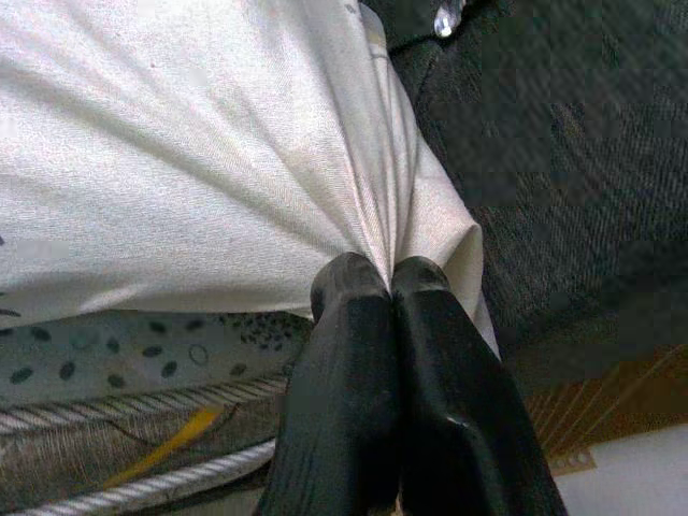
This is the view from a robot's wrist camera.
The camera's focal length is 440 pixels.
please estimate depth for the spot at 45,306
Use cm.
10 cm
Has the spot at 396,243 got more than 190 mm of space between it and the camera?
no
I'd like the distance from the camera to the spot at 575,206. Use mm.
148 mm
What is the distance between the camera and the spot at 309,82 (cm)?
11 cm
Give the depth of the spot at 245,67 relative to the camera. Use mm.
110 mm
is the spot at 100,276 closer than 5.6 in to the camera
yes
